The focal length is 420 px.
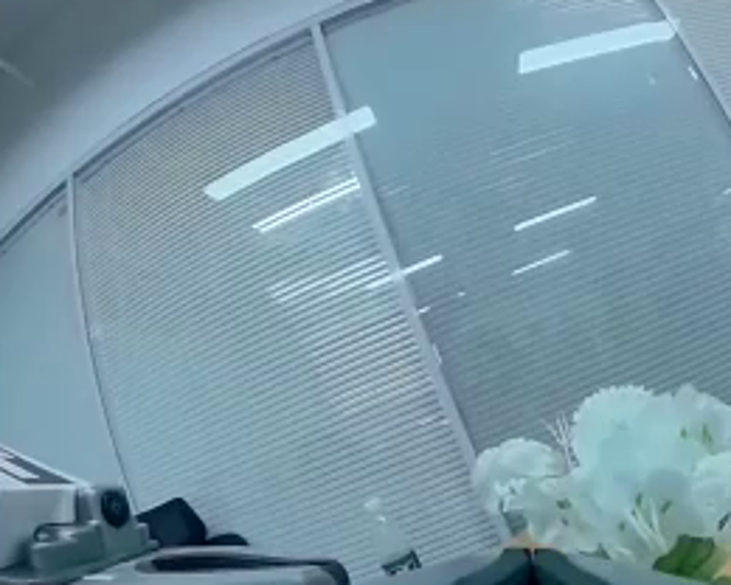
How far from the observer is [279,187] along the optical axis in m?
1.343

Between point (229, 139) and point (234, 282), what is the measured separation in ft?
1.606

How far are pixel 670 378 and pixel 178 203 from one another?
5.245ft

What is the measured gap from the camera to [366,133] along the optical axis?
1.284 metres

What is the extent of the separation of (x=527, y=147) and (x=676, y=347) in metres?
0.700

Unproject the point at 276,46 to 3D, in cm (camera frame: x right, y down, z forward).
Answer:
(-34.8, -84.7, 147.5)

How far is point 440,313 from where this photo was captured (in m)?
1.113

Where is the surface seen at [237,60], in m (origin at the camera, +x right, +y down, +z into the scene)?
(-0.488, -0.807, 1.507)

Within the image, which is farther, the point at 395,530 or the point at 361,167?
the point at 361,167

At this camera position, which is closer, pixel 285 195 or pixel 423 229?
pixel 423 229

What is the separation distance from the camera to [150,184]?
1541mm

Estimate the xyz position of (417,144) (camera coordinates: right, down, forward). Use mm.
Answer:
(134, -428, 1224)

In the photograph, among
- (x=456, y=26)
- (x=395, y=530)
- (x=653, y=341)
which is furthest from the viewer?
(x=456, y=26)

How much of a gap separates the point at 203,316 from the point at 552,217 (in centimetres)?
105.7

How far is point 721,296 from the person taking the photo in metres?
0.869

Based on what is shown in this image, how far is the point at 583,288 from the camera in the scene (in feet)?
3.283

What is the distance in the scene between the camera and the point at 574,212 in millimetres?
1043

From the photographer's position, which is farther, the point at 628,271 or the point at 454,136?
the point at 454,136

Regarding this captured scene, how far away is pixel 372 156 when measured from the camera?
126.3 centimetres

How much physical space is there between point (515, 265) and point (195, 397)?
3.326ft

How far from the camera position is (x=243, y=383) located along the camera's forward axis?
1.263 m

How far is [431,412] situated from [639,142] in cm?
96.9

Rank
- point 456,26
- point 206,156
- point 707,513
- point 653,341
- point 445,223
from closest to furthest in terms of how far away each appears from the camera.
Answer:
point 707,513, point 653,341, point 445,223, point 456,26, point 206,156
